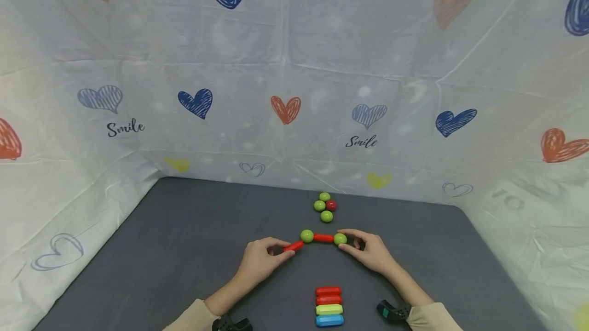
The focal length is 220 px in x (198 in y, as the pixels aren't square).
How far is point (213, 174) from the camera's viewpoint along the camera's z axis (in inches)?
27.90

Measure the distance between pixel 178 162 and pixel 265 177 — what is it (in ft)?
0.87

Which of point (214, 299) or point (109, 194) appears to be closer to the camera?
point (214, 299)

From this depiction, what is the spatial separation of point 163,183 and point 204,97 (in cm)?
38.3

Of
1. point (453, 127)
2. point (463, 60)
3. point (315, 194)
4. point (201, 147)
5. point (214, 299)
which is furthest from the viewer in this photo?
point (315, 194)

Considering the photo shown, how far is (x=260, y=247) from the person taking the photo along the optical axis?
1.518 ft

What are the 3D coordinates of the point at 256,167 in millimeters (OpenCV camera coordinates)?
(-125, 9, 675)

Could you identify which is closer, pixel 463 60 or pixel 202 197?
pixel 463 60

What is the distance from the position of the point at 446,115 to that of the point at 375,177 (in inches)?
10.22

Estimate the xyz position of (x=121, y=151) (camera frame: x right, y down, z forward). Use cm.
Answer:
(-47.1, -4.0, 58.3)

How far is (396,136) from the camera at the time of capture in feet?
1.87

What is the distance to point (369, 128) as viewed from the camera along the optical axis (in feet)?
1.82

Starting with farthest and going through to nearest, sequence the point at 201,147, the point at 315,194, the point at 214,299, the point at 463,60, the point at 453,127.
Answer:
the point at 315,194
the point at 201,147
the point at 453,127
the point at 463,60
the point at 214,299

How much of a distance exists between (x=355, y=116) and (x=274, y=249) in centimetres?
40.2

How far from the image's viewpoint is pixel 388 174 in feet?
2.16

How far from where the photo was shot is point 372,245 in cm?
50.2

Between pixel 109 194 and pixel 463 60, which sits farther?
pixel 109 194

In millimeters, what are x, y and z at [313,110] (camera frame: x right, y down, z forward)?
(38, -147, 527)

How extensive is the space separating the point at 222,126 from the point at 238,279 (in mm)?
397

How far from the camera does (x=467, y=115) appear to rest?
51.1 centimetres

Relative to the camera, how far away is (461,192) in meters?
0.64

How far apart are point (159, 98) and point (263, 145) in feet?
0.90

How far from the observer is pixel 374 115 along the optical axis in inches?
20.72
